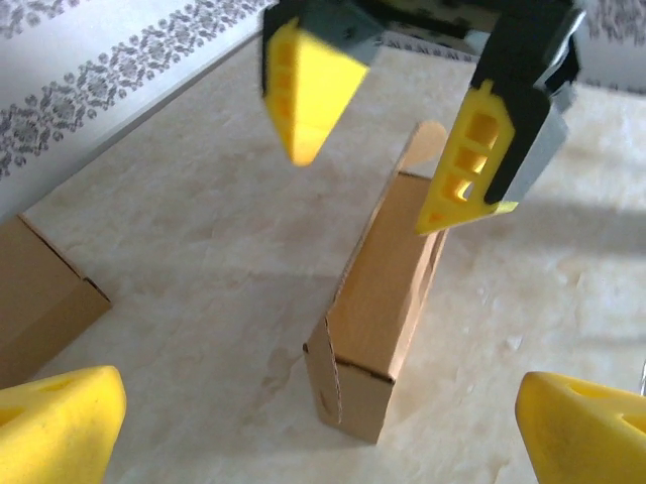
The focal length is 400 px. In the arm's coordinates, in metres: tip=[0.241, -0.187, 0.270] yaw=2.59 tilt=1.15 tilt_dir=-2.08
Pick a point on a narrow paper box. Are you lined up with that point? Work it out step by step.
Narrow paper box: pixel (379, 304)
Spot straight below the gripper: below the picture
Gap right in the picture ~ 0.025 m
Gap up in the picture ~ 0.085 m
Picture right, in the arm's axes = (cos(yaw), sin(yaw)) = (cos(2.59), sin(2.59)) = (-0.852, 0.524)
Picture up, in the arm's axes = (-sin(yaw), cos(yaw)) = (-0.524, -0.852)
Move = gap right * picture right + gap up * picture up = 0.025 * (-0.852, 0.524) + 0.085 * (-0.524, -0.852) = (-0.066, -0.059) m
Target = tip + move = (0.241, -0.187) + (-0.066, -0.059) = (0.175, -0.246) m
Length of the move = sqrt((-0.066)**2 + (-0.059)**2) = 0.089 m
Lined up (within 0.02 m)? 0.089 >= 0.02, so no
